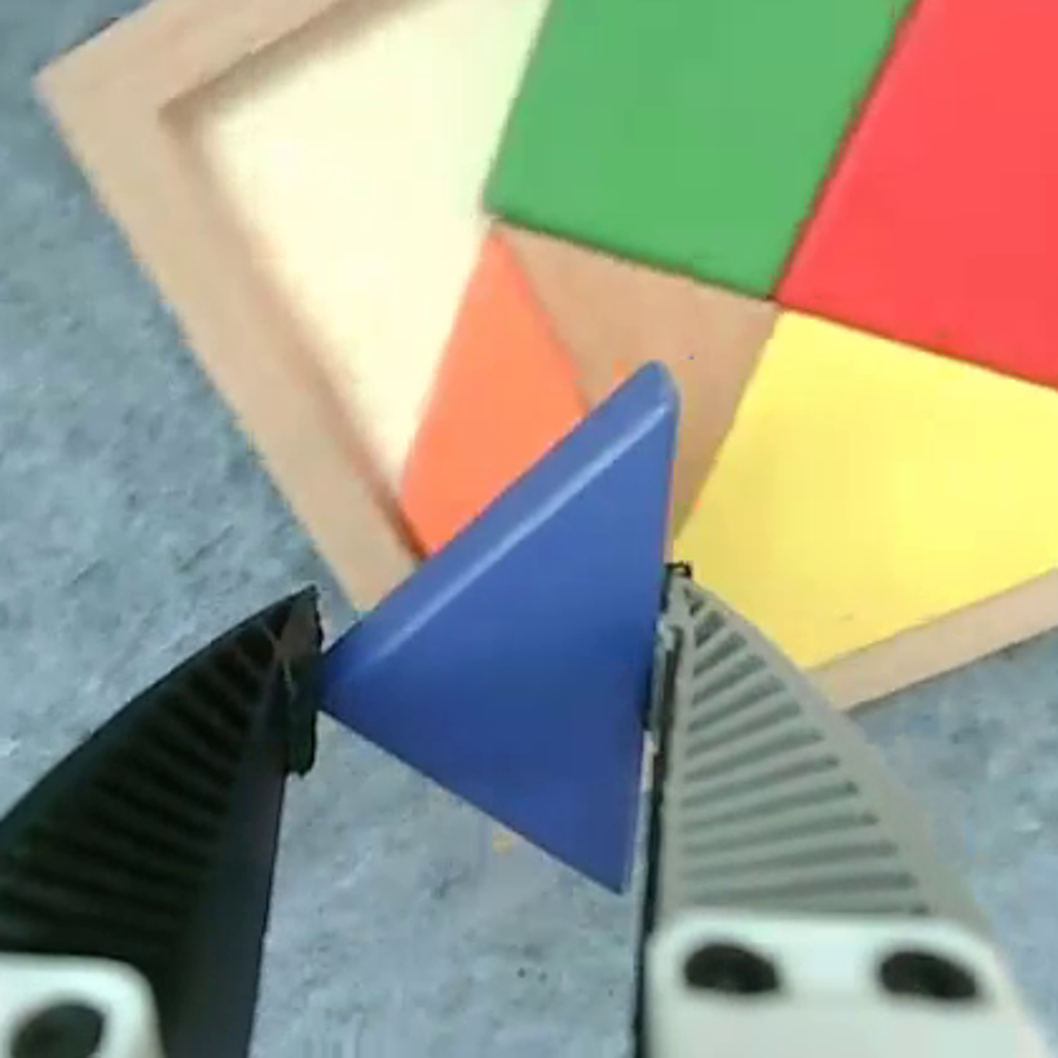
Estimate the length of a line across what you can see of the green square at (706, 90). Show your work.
Real size ~ 3.4 cm
Edges: (542, 30), (841, 140)
Size in the image = sqrt((841 - 542)**2 + (140 - 30)**2) = 319 px
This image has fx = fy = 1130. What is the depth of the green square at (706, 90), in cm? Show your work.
Depth = focal length * real size / size in the image = 1130 * 3.4 / 319 = 12.0 cm
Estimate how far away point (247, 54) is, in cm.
12.4
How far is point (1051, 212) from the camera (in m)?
0.126
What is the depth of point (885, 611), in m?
0.149
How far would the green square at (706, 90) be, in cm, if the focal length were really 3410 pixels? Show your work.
Depth = focal length * real size / size in the image = 3410 * 3.4 / 319 = 36.3 cm
